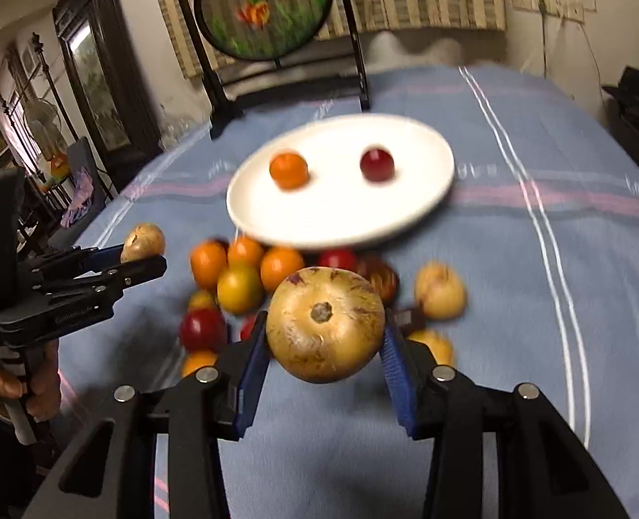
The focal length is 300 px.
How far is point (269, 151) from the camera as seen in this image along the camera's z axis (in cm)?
38.2

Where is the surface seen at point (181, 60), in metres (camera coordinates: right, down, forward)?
(-0.685, -0.957, 1.076)

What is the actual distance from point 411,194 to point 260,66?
1.217 meters

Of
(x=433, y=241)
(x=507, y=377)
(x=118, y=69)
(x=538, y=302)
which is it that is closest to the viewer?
(x=507, y=377)

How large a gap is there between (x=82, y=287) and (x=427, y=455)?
0.227m

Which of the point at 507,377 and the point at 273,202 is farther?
the point at 273,202

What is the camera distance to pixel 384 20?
818 millimetres

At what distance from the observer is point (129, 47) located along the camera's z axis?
106.3 cm

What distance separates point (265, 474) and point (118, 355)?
0.644ft

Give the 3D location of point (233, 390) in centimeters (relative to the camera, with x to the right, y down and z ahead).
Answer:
(-2.4, 3.6, 7.3)

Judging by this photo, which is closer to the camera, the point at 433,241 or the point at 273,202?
the point at 433,241

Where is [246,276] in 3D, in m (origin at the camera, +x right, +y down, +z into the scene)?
(-0.058, 0.014, 0.229)

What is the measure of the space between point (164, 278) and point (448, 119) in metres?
0.444

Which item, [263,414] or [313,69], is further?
[313,69]

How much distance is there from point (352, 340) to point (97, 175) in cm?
224.6

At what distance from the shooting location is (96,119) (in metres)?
1.301

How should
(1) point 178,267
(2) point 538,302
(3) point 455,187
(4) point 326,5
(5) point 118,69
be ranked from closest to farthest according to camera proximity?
(2) point 538,302
(3) point 455,187
(1) point 178,267
(4) point 326,5
(5) point 118,69

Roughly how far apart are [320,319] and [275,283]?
13.2cm

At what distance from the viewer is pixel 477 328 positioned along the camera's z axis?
0.589 ft

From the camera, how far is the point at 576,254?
0.183 meters

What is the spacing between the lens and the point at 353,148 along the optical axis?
371 mm

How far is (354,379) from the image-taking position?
181 millimetres

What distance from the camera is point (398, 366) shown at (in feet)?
0.278
